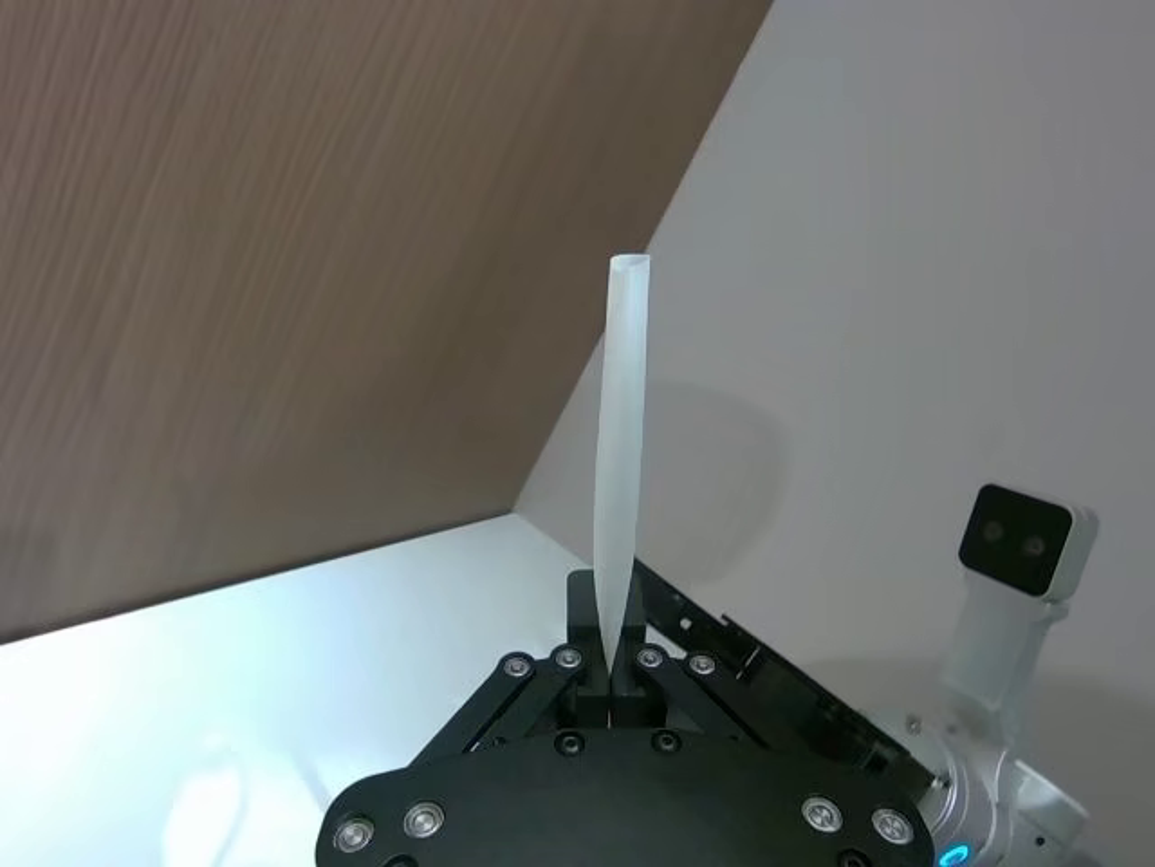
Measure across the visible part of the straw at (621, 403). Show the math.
Actual size ≈ 9.5 cm
Edge pixels: (606, 667), (630, 256)
Apparent size = √((630 - 606)² + (667 - 256)²) = 412 px
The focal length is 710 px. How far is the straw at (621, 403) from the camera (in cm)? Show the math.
Distance from the camera = focal length × actual size / apparent size = 710 × 9.5 / 412 = 16.4 cm
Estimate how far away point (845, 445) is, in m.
0.705
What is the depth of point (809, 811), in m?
0.127
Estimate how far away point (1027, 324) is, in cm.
61.6
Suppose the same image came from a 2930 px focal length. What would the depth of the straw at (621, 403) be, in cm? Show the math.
Distance from the camera = focal length × actual size / apparent size = 2930 × 9.5 / 412 = 67.6 cm
